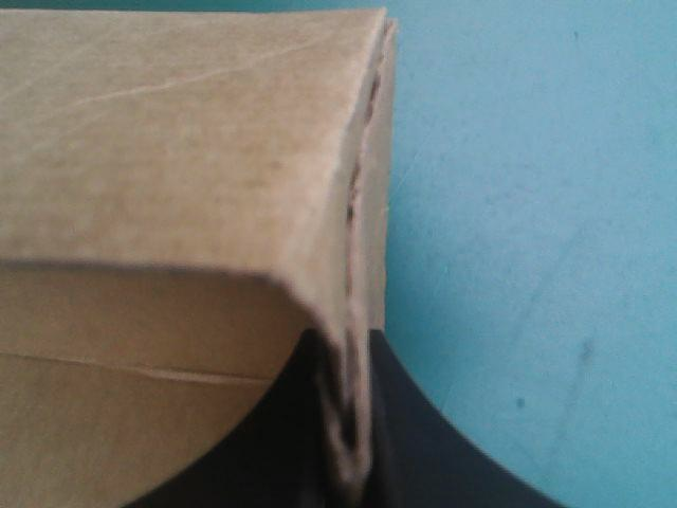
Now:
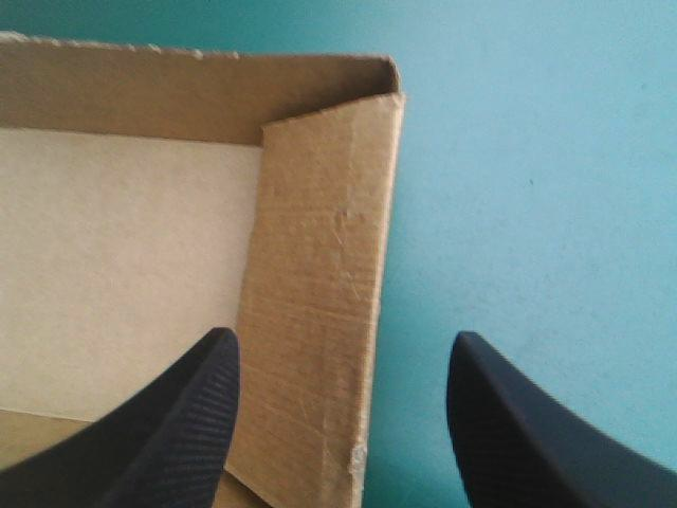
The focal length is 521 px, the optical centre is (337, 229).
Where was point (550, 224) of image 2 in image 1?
[603, 87]
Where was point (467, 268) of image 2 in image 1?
[500, 146]
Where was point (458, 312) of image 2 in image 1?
[490, 200]
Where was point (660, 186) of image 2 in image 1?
out of view
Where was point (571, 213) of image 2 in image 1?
[629, 72]
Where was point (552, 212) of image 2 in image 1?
[606, 72]
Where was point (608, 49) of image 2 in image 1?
out of view
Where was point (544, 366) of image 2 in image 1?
[596, 258]
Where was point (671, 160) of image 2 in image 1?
out of view
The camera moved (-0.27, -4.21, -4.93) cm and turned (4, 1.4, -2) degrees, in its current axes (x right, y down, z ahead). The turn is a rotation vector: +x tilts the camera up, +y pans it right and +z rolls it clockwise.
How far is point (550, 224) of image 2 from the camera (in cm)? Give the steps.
In image 1: (603, 87)
Lens distortion: small
With the camera's turn undone = (603, 87) rotated by (-4, -1.4, 2) degrees = (587, 136)
Shift in y = 136 − 224 = -88 px
Pixels from centre = 136 − 229 = -93 px
Depth = (focal length × move down − pixels from centre × move ahead) / shift = (521 × (-4.21) − (-93) × (-4.93)) / (-88) = (-2193.41 − 458.49) / (-88) = -2651.9 / (-88) = 30.1 cm
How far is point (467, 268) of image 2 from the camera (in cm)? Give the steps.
In image 1: (500, 146)
Lens distortion: small
With the camera's turn undone = (500, 146) rotated by (-4, -1.4, 2) degrees = (487, 189)
Shift in y = 189 − 268 = -79 px
Pixels from centre = 189 − 229 = -40 px
Depth = (focal length × move down − pixels from centre × move ahead) / shift = (521 × (-4.21) − (-40) × (-4.93)) / (-79) = (-2193.41 − 197.2) / (-79) = -2390.61 / (-79) = 30.3 cm
